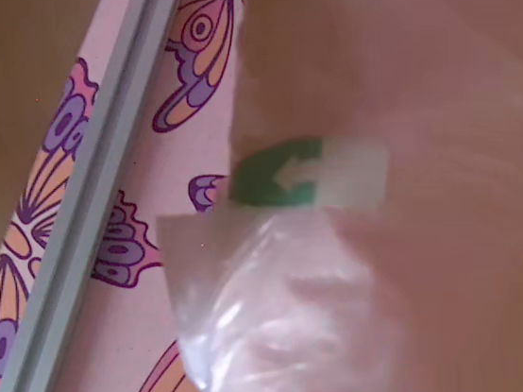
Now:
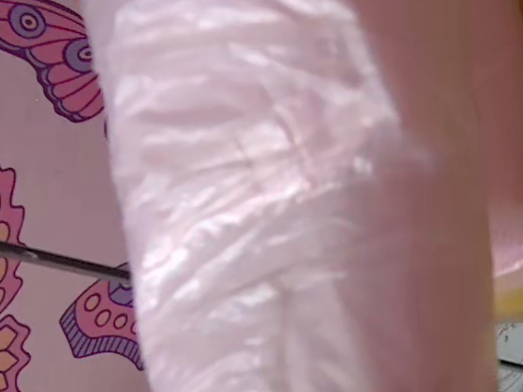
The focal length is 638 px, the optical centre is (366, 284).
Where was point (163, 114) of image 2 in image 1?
moved
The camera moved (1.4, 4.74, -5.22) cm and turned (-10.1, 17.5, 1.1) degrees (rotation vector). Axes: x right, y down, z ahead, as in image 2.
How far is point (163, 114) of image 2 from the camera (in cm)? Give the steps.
In image 1: it moved, so can't triangulate
Estimated depth ≈ 7.3 cm
